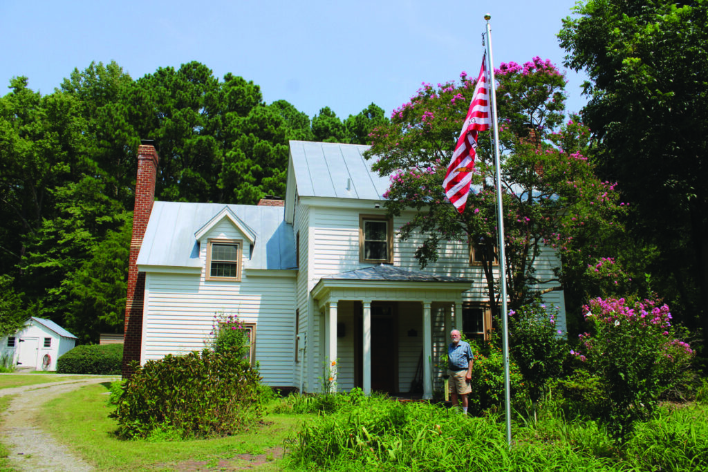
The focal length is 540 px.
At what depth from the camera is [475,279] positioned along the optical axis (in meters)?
17.2

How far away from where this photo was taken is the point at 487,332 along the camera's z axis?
55.6 ft

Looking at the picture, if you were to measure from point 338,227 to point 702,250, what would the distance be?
996 centimetres

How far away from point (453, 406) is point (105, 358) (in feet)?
89.9

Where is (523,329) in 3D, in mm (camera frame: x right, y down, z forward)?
(3154, 1734, 10070)

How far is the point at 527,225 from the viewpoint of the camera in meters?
14.1

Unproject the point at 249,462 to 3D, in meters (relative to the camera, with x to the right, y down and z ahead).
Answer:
(-1.40, 3.06, 7.30)

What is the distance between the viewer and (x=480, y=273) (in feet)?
56.6

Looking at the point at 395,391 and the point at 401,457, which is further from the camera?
the point at 395,391

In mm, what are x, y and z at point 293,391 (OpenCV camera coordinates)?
(-1969, 5064, 17641)

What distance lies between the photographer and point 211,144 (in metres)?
39.3

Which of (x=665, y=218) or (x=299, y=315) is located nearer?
(x=665, y=218)

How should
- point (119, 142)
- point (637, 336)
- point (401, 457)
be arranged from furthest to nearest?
1. point (119, 142)
2. point (637, 336)
3. point (401, 457)

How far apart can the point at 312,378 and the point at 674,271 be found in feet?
37.5

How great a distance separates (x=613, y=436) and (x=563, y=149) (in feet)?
29.6

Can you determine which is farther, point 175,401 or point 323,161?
point 323,161

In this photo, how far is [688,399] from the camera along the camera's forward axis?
11.8m

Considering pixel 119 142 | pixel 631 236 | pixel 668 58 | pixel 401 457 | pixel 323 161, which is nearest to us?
pixel 401 457

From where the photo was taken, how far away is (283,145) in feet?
134

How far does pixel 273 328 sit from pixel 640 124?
12428 millimetres

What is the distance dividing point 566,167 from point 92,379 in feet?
76.6

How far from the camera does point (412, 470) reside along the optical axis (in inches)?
234

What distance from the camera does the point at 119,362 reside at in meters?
31.5
